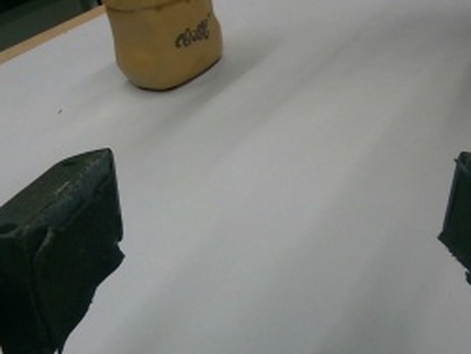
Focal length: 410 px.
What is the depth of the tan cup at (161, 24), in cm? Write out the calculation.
Physical size ≈ 7.4 cm
Edge pixels: (112, 34), (213, 14)
Size in pixels = √((213 - 112)² + (34 - 14)²) = 103 px
Depth = focal length · physical size / size in pixels = 410 · 7.4 / 103 = 29.5 cm
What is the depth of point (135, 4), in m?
0.26
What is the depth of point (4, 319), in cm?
6.9
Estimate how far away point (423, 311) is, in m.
0.15
